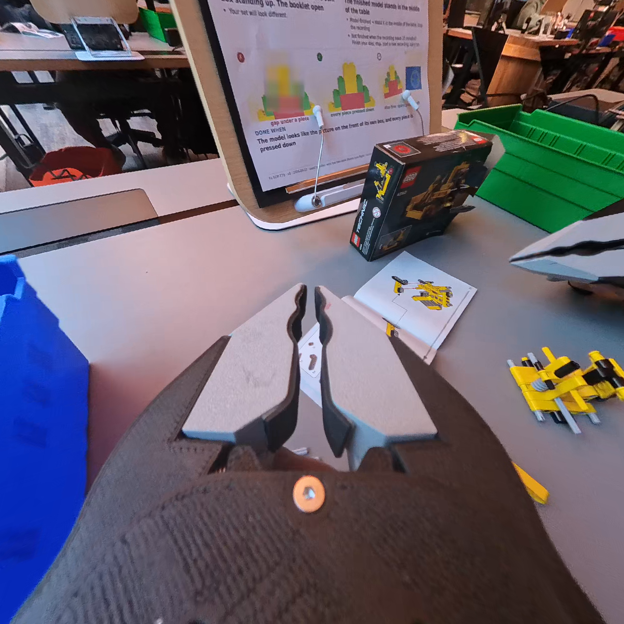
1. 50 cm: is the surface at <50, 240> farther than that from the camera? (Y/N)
N
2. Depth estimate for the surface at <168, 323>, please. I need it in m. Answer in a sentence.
The camera sees the surface at <168, 323> at a depth of 0.25 m.
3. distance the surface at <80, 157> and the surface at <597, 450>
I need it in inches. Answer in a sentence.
The actual distance between the surface at <80, 157> and the surface at <597, 450> is close to 86 in.
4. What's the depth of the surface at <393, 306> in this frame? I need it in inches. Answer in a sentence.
Relative to the camera, the surface at <393, 306> sits at a depth of 11 in.
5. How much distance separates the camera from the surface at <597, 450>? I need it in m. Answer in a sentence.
The camera is separated from the surface at <597, 450> by 0.21 m.
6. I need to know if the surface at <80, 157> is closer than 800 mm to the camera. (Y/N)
N
